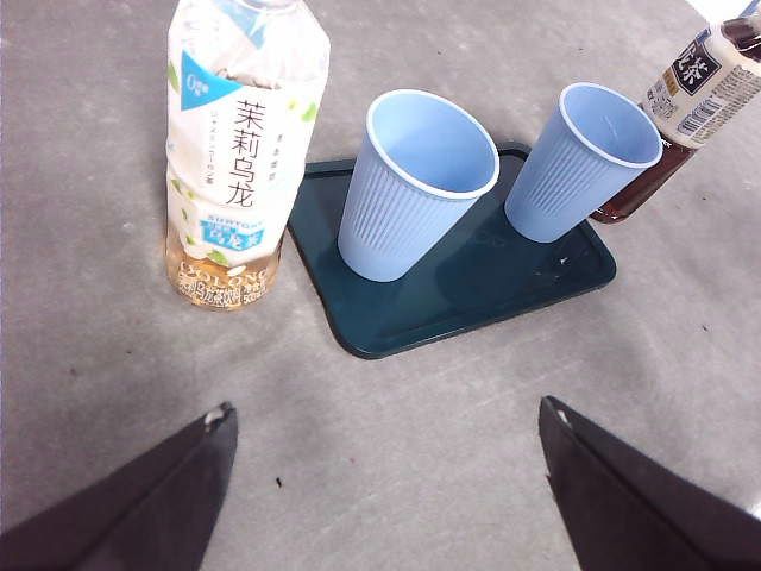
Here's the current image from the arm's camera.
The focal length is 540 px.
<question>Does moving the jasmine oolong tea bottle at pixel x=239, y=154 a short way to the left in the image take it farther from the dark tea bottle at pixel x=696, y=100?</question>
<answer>yes</answer>
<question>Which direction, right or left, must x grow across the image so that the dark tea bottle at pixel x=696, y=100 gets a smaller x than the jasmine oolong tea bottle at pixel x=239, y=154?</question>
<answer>left</answer>
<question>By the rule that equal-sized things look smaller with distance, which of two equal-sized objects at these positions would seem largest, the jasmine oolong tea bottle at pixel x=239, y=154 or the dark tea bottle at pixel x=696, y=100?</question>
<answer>the jasmine oolong tea bottle</answer>
